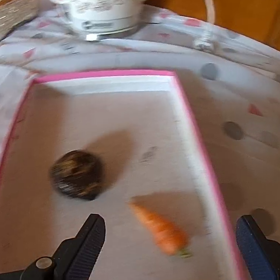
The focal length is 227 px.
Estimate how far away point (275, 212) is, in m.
0.215
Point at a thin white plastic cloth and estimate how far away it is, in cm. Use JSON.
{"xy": [245, 91], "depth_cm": 33.2}
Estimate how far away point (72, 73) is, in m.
0.255
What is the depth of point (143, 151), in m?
0.229
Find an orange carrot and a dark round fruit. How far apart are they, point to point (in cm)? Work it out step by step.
Orange carrot: pixel (160, 227), depth ≈ 16.7 cm
Dark round fruit: pixel (77, 174), depth ≈ 17.4 cm
Gap in the image plane ≈ 7.9 cm
Depth gap = 17.4 − 16.7 = 0.7 cm
Total distance = √(gap in the image plane² + depth gap²) = √(7.9² + 0.7²) = 7.9 cm
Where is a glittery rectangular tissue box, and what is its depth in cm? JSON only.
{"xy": [1, 14], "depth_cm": 33.1}
